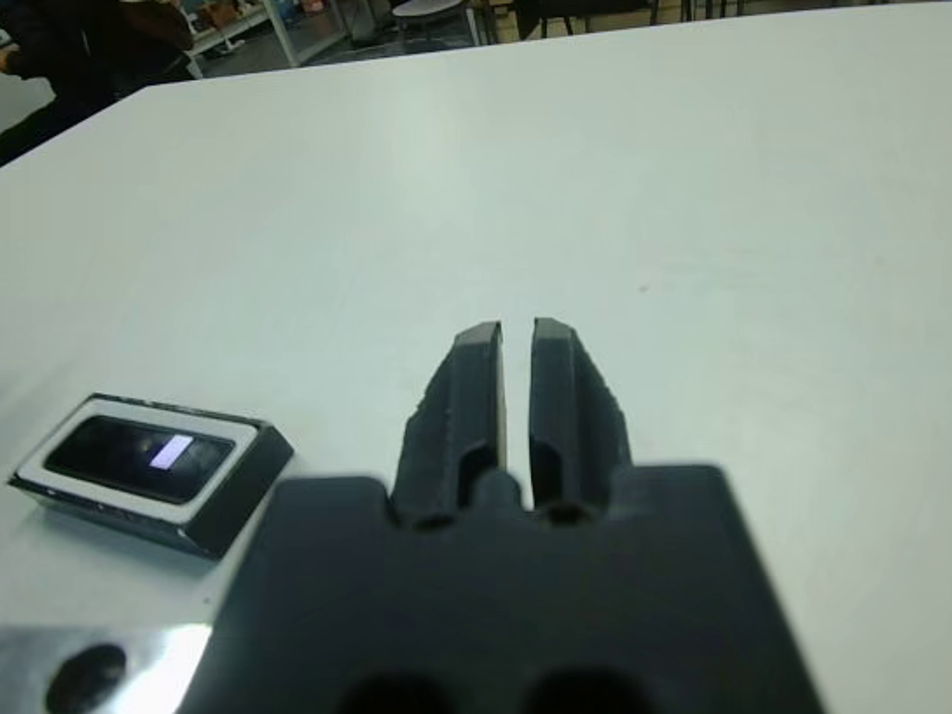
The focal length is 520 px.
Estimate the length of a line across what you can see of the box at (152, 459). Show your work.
Real size ≈ 5.3 cm
Opposite edges: (130, 531), (170, 405)
Apparent size = √((170 − 130)² + (531 − 405)²) = 132 px
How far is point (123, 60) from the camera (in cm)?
191.1
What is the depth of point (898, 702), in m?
0.13
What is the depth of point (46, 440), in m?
0.22
